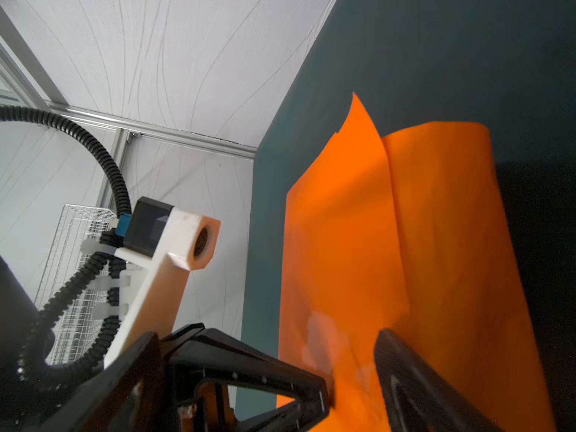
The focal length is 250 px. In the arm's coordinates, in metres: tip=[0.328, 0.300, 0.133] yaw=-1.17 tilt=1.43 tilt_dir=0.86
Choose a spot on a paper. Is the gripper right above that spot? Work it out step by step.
Paper: pixel (420, 256)
Going straight down, the gripper lands at: (499, 362)
Gap right in the image ~ 0.031 m, ignoring height (the point only appears left of the landing spot because of the viewpoint)
Gap up in the image ~ 0.029 m
Image right, in the arm's axes = (cos(yaw), sin(yaw)) = (cos(-1.17), sin(-1.17)) = (0.390, -0.921)
Image up, in the arm's axes = (-sin(yaw), cos(yaw)) = (0.921, 0.390)
Move = gap right * image right + gap up * image up = 0.031 * (0.390, -0.921) + 0.029 * (0.921, 0.390) = (0.039, -0.017) m
Goal = tip + move = (0.328, 0.300) + (0.039, -0.017) = (0.367, 0.283) m
Distance to move = sqrt(0.039**2 + (-0.017)**2) = 0.043 m
Lined up (within 0.02 m)? 0.043 >= 0.02, so no
